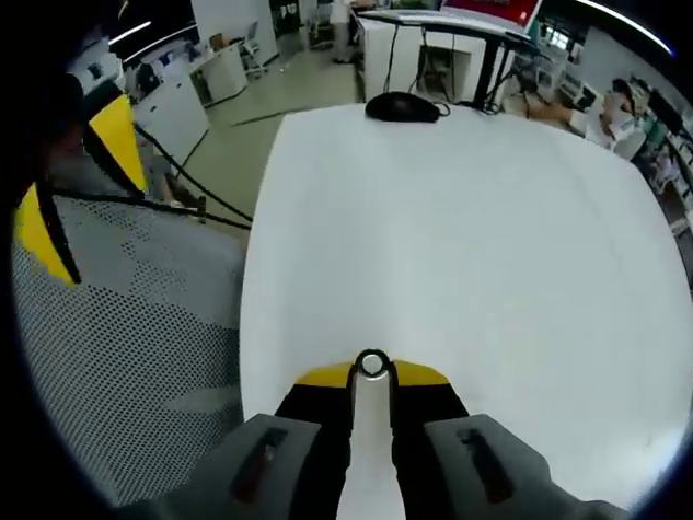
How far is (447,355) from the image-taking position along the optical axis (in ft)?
0.515

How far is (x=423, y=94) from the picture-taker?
5.396 feet

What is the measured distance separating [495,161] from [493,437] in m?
0.321

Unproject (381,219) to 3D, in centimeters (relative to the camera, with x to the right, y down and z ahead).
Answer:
(3.3, -3.9, 21.8)

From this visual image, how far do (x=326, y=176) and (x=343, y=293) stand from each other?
5.49 inches

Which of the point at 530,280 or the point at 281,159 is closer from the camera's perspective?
the point at 530,280

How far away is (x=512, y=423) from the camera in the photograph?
11.9cm

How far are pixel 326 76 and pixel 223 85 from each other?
62.36 inches

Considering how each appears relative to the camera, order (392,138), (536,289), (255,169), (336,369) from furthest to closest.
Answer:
(255,169) > (392,138) > (536,289) > (336,369)

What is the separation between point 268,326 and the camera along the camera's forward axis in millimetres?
182

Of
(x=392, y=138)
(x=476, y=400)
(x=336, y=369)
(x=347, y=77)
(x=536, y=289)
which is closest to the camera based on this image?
(x=336, y=369)

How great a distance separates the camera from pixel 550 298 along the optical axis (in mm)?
161

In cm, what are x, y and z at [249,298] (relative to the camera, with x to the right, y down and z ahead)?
(-8.9, 3.4, 19.6)

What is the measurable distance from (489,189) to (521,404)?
231 millimetres

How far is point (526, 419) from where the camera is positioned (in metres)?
0.117

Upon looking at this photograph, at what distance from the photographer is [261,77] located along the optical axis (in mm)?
2769

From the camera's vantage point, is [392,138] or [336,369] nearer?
[336,369]

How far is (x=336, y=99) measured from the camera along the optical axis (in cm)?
191.3

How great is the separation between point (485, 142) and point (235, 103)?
10.673 ft

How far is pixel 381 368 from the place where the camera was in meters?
0.118

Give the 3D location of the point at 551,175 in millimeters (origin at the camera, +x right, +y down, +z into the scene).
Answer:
(312, -132, 233)

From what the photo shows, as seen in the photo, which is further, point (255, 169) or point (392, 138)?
point (255, 169)

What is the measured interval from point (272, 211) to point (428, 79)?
7.956 feet
